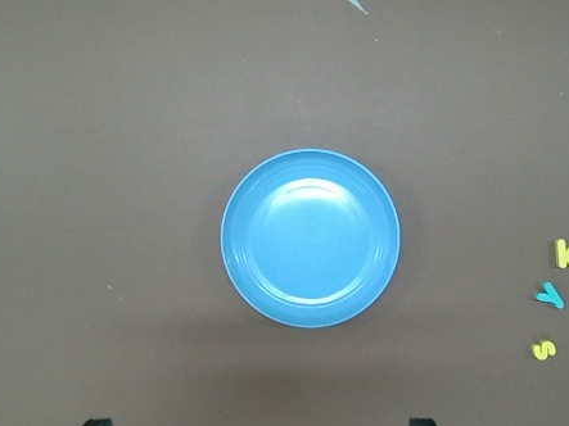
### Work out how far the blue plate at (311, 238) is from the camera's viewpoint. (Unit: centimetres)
56.7 centimetres

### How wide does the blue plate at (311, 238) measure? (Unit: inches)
7.8 inches

